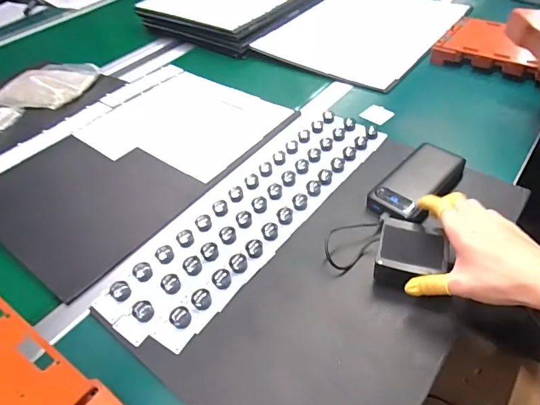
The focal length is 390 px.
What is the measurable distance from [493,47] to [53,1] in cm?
134.8

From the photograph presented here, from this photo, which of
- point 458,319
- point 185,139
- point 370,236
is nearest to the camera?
point 370,236

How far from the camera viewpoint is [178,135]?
2.417 ft

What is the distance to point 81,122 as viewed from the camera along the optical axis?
0.761 metres

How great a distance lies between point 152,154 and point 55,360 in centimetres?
40.0

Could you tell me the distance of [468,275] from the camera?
358 mm

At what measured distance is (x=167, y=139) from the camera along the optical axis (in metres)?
0.727

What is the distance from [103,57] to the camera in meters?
1.390

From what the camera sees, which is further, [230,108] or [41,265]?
[230,108]

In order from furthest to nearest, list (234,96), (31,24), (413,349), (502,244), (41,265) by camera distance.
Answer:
1. (31,24)
2. (234,96)
3. (41,265)
4. (413,349)
5. (502,244)

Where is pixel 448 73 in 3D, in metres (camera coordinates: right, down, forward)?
(0.363, -0.262, 0.772)

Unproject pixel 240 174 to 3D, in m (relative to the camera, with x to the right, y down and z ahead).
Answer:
(-0.045, -0.044, 0.615)

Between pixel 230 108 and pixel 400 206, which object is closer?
pixel 400 206

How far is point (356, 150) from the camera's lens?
2.045ft

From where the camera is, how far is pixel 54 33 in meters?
1.247

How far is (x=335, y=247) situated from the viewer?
1.609ft

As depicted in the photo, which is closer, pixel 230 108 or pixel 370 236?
pixel 370 236

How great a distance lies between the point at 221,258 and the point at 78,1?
1.363 m

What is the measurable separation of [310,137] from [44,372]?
479 millimetres

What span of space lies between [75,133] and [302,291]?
52.6 cm

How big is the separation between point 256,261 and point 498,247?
0.277 m

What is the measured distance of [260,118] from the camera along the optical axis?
0.756 m

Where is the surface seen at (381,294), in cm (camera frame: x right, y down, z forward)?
(13.1, 10.8, 45.2)
